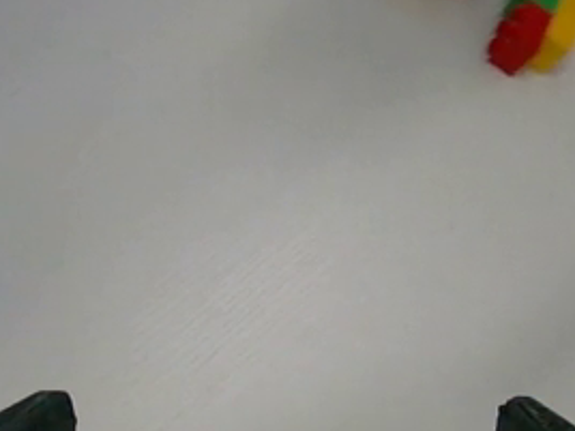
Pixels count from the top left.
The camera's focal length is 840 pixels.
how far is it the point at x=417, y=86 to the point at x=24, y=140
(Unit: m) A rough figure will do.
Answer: Approximately 0.23 meters
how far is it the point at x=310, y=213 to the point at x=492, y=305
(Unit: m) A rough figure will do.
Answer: Approximately 0.12 meters
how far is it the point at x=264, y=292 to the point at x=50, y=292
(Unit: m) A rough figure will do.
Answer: Approximately 0.11 meters
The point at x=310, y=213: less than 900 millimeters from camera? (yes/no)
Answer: Yes
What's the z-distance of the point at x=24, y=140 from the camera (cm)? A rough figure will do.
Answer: Approximately 42 centimeters
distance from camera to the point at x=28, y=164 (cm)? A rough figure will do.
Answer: Approximately 42 centimeters
